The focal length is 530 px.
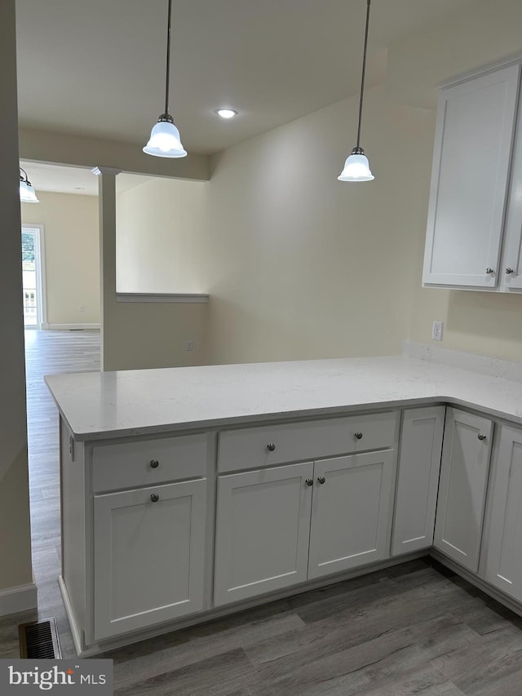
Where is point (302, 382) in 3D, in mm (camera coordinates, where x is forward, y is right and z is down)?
(2381, 187, 155)

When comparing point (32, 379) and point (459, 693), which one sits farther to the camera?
point (32, 379)

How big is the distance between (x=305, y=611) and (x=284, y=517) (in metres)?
0.44

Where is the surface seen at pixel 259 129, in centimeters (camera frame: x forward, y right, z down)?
(471, -1, -196)

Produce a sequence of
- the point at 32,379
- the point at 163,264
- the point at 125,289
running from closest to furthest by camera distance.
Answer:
the point at 32,379 < the point at 163,264 < the point at 125,289

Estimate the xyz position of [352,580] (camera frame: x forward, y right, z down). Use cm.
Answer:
(233, 41, 103)

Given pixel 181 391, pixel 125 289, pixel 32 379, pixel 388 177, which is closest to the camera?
pixel 181 391

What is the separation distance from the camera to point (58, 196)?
10.5m

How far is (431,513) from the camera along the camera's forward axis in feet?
7.75

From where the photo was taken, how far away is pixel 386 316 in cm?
342

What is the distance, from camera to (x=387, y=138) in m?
3.36

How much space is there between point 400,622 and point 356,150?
6.52 ft

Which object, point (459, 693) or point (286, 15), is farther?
point (286, 15)

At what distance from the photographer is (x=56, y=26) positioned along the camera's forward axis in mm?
2854

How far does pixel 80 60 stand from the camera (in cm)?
331

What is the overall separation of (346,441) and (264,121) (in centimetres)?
329

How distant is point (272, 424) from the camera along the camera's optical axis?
1909 millimetres

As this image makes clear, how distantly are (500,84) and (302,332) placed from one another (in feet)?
7.86

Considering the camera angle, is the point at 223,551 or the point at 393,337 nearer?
the point at 223,551

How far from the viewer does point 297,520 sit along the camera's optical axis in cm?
203

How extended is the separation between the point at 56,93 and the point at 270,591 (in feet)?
12.4

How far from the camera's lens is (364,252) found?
3.60 metres

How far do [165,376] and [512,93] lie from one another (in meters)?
1.92
